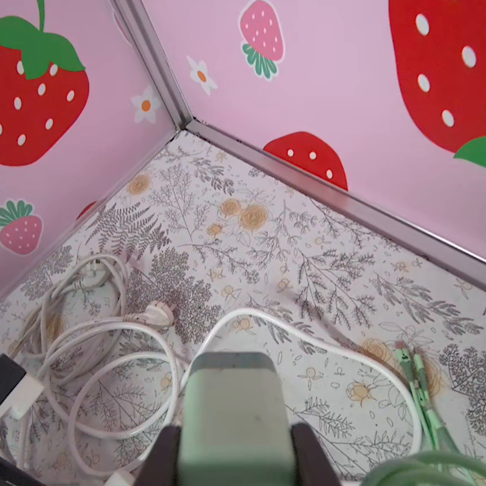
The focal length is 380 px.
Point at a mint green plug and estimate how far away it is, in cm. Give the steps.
Location: (238, 463)
Edges: (178, 466), (295, 466)
Size in the image = 295 - 178 = 117 px
Physical size ~ 2.3 cm
Distance from the camera = focal length * physical size / size in the image = 380 * 2.3 / 117 = 7.5 cm
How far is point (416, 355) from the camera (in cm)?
36.3
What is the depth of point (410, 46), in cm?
31.8
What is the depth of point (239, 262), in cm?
48.8
